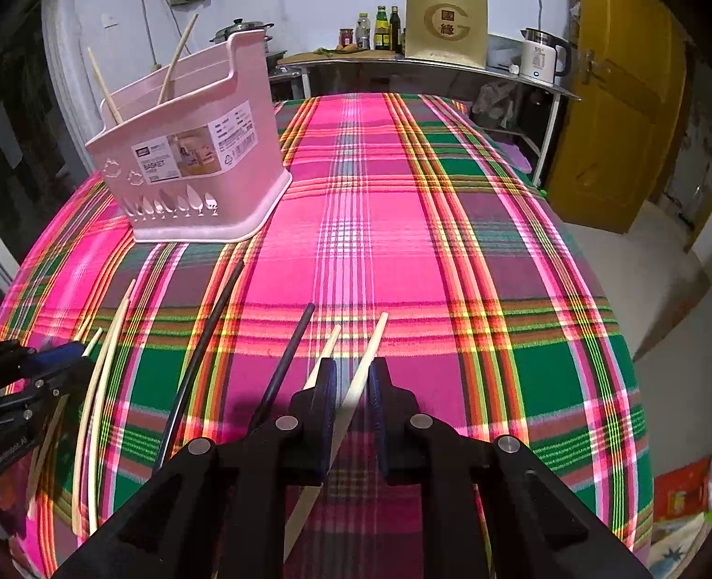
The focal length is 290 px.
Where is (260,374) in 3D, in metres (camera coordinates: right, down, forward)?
(-0.045, 0.040, 0.125)

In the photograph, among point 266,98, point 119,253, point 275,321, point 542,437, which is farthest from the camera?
point 119,253

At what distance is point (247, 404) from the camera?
0.116m

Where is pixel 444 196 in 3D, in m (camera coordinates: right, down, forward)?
(0.067, -0.071, 0.202)

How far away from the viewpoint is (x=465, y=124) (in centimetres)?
31.9

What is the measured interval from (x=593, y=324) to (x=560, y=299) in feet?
0.093

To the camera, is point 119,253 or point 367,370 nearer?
point 367,370

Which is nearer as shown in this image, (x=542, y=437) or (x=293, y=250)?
(x=542, y=437)

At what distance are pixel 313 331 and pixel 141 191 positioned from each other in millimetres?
170

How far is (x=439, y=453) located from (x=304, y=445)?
3.7 centimetres

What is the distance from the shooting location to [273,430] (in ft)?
0.236

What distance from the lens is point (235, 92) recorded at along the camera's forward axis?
12.7 centimetres

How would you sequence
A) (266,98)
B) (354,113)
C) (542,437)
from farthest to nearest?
(354,113), (266,98), (542,437)

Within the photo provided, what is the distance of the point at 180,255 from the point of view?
0.597 feet

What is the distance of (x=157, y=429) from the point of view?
0.106 metres

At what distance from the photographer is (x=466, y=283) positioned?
0.151 m

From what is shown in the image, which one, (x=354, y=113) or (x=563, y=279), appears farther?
(x=354, y=113)

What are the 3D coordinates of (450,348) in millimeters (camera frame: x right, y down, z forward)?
(45, 27, 128)

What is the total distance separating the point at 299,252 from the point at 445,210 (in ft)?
0.347

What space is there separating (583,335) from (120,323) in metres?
0.292

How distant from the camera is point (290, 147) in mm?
280

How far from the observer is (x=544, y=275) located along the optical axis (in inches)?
5.94

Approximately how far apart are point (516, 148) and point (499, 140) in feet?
0.319
